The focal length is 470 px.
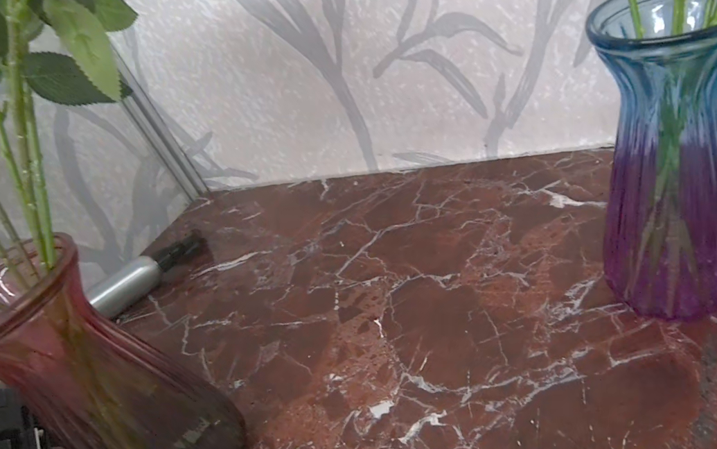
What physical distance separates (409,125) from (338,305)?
0.31 meters

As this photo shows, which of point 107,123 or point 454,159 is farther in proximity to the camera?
point 107,123

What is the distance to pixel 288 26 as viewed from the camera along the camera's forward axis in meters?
0.71

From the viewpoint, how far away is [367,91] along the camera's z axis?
2.342 feet

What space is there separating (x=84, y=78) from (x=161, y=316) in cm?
43.2

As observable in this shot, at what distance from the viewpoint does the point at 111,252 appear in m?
0.88

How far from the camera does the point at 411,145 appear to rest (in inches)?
28.81

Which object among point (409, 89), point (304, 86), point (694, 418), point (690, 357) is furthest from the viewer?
point (304, 86)

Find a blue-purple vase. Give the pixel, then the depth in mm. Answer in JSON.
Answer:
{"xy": [674, 190], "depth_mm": 292}

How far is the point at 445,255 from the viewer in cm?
52.2

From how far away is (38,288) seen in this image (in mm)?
312

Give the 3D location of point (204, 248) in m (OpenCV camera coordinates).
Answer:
(-0.225, 0.037, 0.772)

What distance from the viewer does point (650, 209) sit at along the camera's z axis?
305 millimetres

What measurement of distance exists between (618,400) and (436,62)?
0.47 meters

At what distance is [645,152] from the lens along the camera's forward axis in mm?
292

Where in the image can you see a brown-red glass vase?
(109, 391)

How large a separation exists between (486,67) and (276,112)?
360mm

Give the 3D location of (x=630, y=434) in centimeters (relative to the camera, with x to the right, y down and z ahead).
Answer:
(19.1, 13.8, 29.2)

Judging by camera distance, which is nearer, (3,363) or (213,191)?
(3,363)
